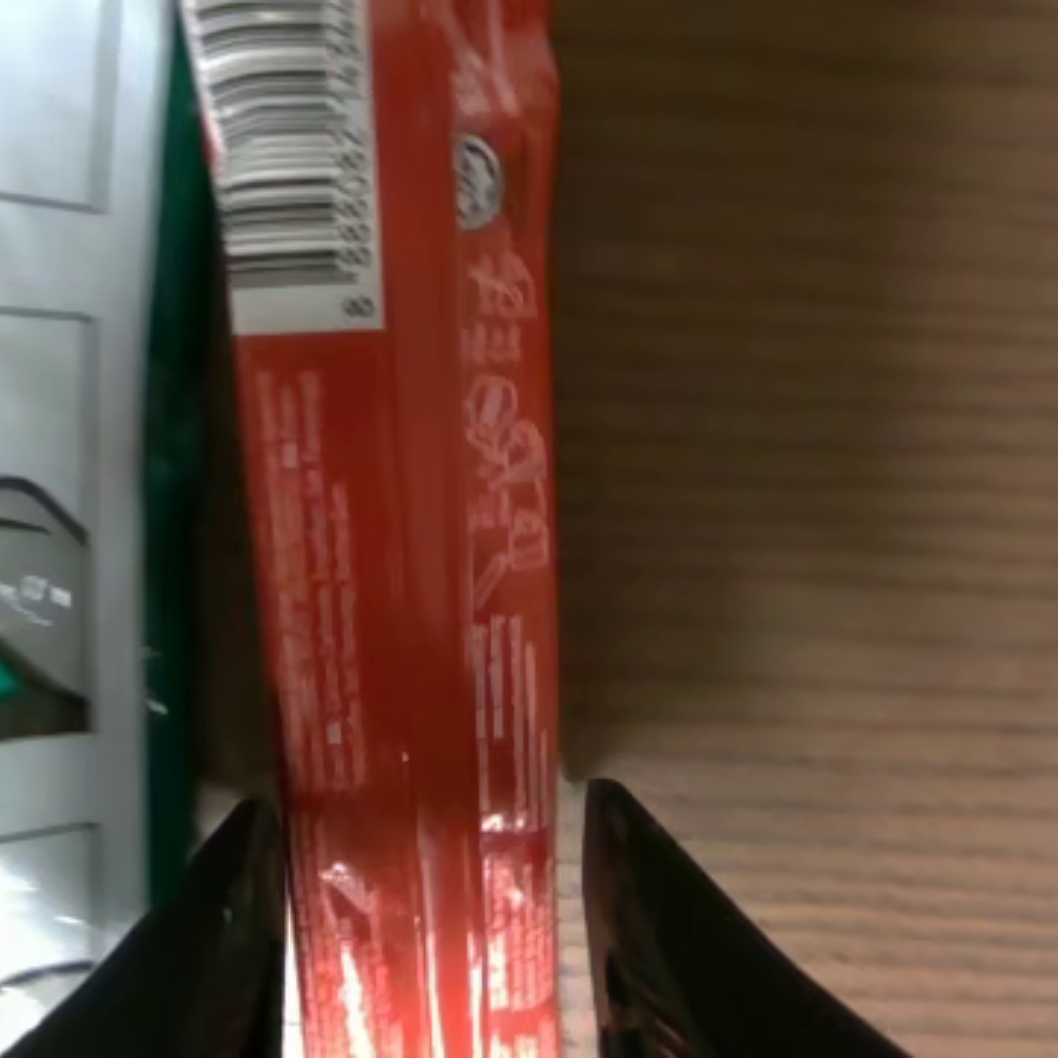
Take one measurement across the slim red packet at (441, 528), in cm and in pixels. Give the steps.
Real size ≈ 2.5 cm
Edge pixels: (256, 529), (550, 528)
Apparent size = √((550 - 256)² + (529 - 528)²) = 294 px
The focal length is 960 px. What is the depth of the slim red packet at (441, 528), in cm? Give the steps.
Depth = focal length · real size / apparent size = 960 · 2.5 / 294 = 8.2 cm
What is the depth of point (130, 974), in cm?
6.0
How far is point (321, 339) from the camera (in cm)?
7.8
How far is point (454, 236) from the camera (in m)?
0.078
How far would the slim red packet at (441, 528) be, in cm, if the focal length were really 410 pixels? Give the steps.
Depth = focal length · real size / apparent size = 410 · 2.5 / 294 = 3.5 cm
